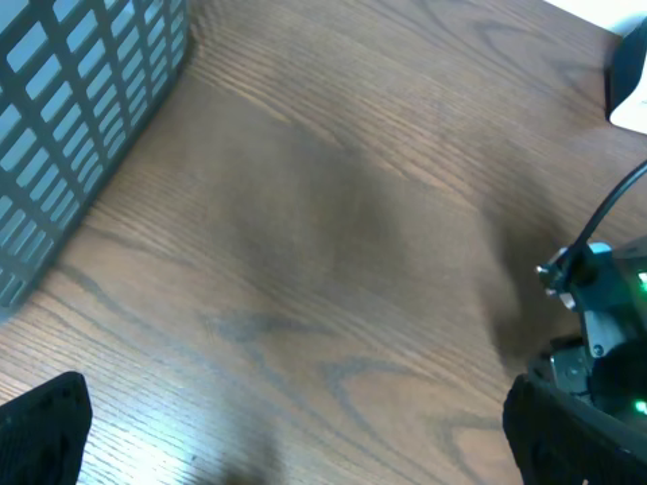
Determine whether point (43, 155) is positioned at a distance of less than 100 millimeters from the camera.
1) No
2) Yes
1)
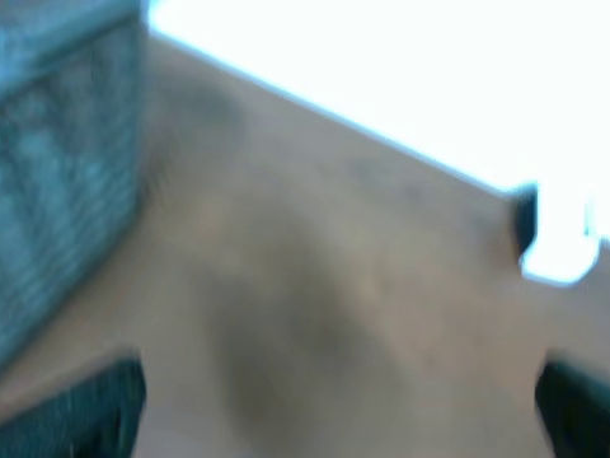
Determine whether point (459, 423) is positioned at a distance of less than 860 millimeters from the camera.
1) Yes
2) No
1)
